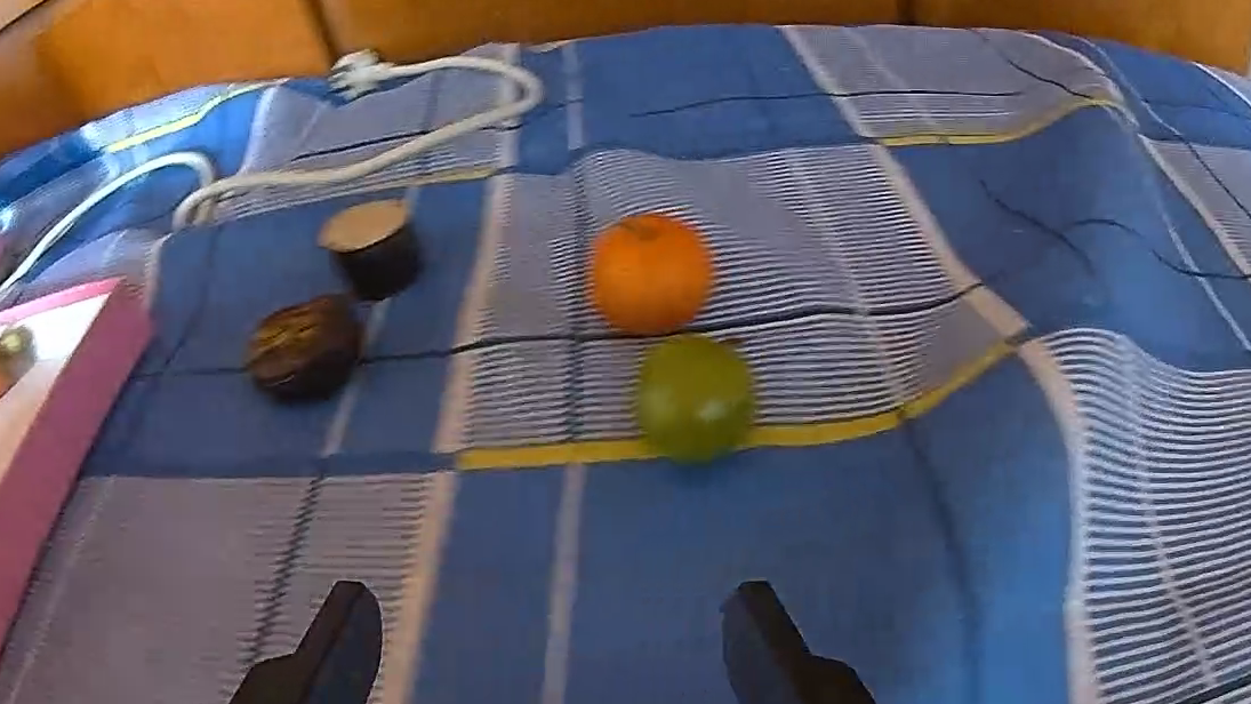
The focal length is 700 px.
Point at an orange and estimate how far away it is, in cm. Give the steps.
Pixel: (651, 264)
Endpoints: (588, 273), (712, 273)
Span in pixels = 712 − 588 = 124 px
Physical span ≈ 3.8 cm
Distance from the camera = focal length × physical span ÷ span in pixels = 700 × 3.8 ÷ 124 = 21.5 cm
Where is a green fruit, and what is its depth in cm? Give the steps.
Pixel: (695, 398)
Endpoints: (694, 336), (694, 462)
Span in pixels = 462 − 336 = 126 px
Physical span ≈ 3.2 cm
Distance from the camera = focal length × physical span ÷ span in pixels = 700 × 3.2 ÷ 126 = 17.8 cm
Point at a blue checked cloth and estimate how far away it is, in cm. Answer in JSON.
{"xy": [1121, 398], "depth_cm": 13.9}
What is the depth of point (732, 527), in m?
0.171
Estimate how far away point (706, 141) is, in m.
0.297
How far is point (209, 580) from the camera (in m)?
0.189
